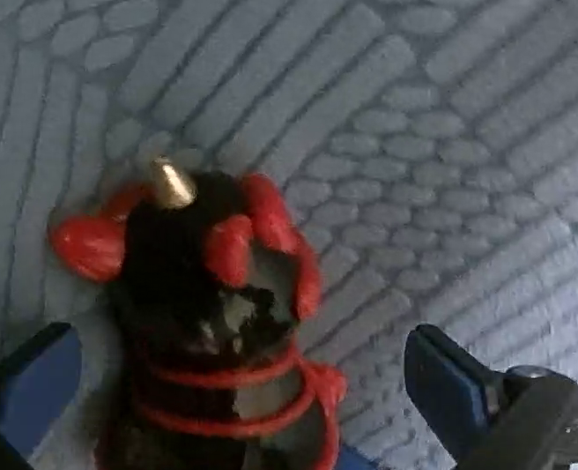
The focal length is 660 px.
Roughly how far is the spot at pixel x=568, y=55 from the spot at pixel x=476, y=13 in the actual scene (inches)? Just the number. 1.1
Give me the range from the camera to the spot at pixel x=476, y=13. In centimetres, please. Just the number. 15.7
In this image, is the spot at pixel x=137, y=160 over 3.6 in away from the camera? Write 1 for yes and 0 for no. 1
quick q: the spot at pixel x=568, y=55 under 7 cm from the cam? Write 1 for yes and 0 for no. 0
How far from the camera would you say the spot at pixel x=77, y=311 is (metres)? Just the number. 0.168
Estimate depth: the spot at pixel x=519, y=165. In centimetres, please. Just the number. 18.1
